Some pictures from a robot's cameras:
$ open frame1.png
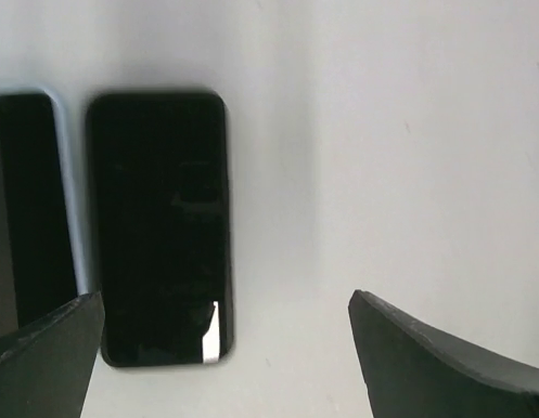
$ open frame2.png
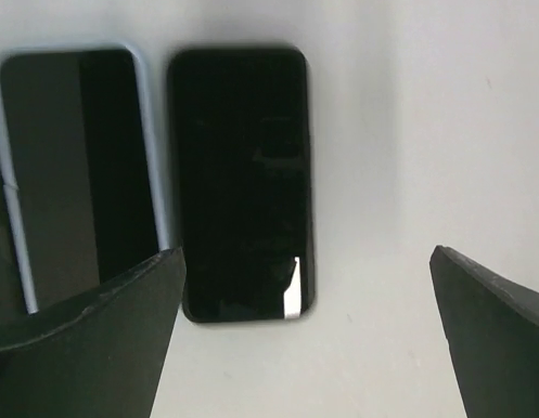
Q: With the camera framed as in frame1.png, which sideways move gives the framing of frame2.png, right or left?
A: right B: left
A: B
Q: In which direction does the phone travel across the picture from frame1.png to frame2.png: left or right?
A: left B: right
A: B
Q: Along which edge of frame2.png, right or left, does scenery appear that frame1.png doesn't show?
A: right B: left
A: B
